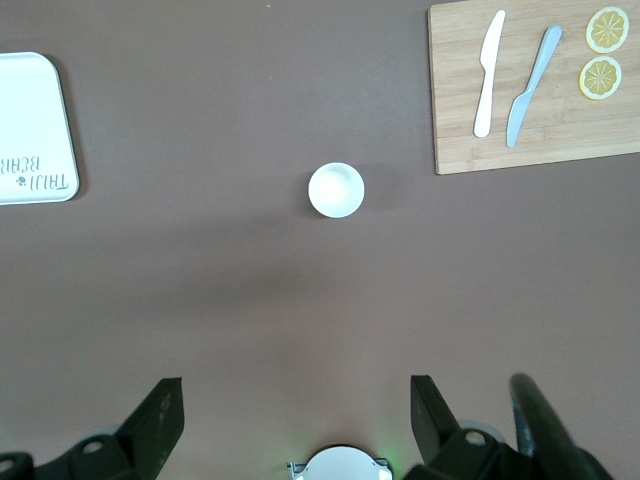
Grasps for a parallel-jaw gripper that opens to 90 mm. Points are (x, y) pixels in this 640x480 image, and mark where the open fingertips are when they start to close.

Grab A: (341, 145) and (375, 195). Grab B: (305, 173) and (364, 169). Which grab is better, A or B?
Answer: B

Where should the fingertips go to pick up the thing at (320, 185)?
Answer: [[307, 195], [364, 179]]

